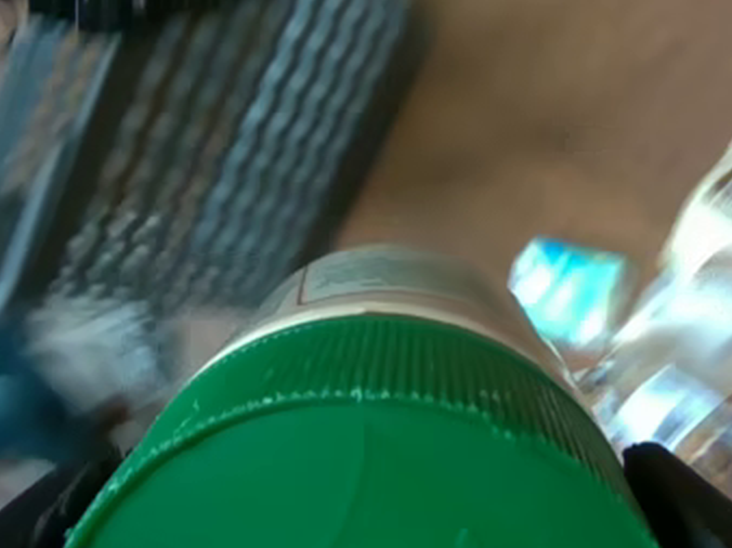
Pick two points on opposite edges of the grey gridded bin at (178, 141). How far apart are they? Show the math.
Actual size ≈ 35.7 cm
Edges: (19, 43), (360, 182)
Size in pixels = √((360 - 19)² + (182 - 43)²) = 368 px
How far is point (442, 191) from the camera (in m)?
0.600
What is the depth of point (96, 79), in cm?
48.9
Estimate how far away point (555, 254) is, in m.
0.470
